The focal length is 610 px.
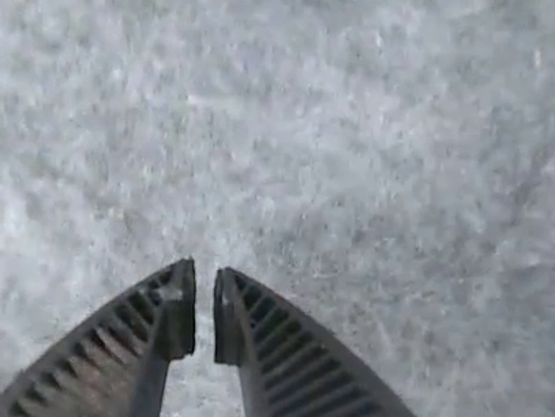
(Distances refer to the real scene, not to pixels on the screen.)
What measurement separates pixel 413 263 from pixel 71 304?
9.7 cm

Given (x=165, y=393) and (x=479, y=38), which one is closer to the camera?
(x=165, y=393)

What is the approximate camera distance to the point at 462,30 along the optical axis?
0.19 m

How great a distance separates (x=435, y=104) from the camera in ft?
0.61

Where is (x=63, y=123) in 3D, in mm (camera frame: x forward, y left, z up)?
(177, 63, 25)

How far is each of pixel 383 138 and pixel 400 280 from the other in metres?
0.04

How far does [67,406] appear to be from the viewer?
8.9 cm

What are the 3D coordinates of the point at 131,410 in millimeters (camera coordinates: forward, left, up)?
(90, 21, -29)

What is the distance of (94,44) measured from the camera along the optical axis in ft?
0.59

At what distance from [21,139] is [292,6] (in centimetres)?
9.0

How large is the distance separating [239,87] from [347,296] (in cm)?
6.9

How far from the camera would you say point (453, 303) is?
0.583 feet

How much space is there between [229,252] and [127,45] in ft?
0.23

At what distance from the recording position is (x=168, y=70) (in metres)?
0.18

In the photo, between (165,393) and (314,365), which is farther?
(165,393)

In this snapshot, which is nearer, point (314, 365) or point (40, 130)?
point (314, 365)

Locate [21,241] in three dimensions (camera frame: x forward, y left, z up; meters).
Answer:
(0.171, 0.072, -0.009)

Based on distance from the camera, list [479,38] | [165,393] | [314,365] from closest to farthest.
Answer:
[314,365]
[165,393]
[479,38]

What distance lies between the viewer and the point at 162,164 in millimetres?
178

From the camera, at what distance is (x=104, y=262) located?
0.17 metres

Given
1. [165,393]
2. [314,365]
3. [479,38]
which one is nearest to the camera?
[314,365]

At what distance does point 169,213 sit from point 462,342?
0.09m

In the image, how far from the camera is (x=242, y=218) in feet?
0.58
